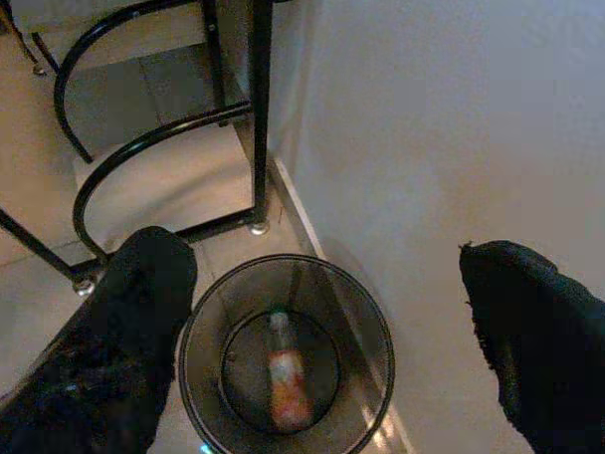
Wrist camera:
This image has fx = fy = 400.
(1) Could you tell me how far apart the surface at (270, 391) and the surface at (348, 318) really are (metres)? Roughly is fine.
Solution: 0.19 metres
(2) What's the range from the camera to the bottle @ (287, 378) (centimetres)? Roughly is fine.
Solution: 66 centimetres
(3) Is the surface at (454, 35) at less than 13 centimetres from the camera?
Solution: No
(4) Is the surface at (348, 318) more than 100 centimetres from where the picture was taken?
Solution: No
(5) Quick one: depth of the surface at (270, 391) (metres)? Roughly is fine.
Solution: 0.68 metres
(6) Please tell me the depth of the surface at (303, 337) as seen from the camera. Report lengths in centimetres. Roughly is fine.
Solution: 72 centimetres
